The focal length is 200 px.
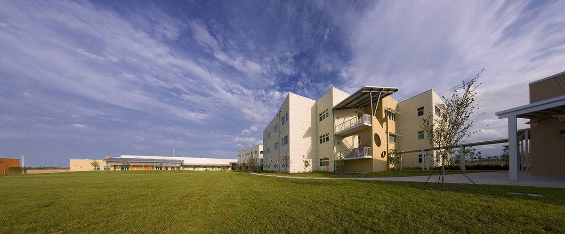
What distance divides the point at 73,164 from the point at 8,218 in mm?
86622

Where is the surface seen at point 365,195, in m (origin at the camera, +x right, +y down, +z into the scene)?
(2.75, 2.61, 6.73)

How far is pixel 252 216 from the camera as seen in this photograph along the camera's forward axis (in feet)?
15.9

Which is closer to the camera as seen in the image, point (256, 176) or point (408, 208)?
point (408, 208)

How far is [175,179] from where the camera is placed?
18.9 metres

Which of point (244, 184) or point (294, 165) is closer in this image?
point (244, 184)

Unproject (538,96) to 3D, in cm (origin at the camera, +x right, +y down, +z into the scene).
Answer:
(1642, -130, 1298)

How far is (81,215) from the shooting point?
513 cm

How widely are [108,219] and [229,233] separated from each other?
3240 millimetres

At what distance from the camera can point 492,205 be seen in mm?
4781

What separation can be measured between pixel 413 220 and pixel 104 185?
1595cm

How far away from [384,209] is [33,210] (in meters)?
9.41

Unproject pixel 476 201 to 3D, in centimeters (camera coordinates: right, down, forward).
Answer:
(501, 218, 523)

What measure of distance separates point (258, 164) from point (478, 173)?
208 feet

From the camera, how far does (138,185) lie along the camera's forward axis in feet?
41.5

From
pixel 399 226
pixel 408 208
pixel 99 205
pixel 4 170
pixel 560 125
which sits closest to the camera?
pixel 399 226

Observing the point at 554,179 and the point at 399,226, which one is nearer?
the point at 399,226

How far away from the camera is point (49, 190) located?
10.1m

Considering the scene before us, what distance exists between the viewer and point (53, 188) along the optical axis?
10953 mm

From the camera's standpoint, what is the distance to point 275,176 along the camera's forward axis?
23.7 metres

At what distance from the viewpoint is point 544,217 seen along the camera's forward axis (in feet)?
12.5

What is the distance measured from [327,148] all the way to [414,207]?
74.9 ft

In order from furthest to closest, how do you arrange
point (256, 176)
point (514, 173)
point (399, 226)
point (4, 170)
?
point (4, 170)
point (256, 176)
point (514, 173)
point (399, 226)
